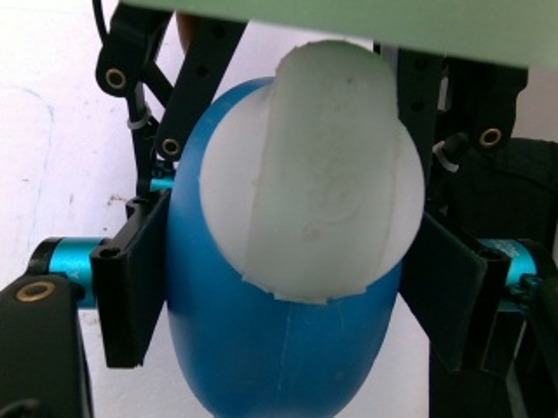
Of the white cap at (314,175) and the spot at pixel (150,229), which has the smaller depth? white cap at (314,175)
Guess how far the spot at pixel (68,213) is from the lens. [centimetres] 27.2
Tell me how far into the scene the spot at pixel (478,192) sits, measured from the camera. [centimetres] 41.1
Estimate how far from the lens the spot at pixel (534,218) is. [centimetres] 39.8
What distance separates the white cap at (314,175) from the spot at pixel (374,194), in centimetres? 1.1
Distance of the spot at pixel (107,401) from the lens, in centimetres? 25.4
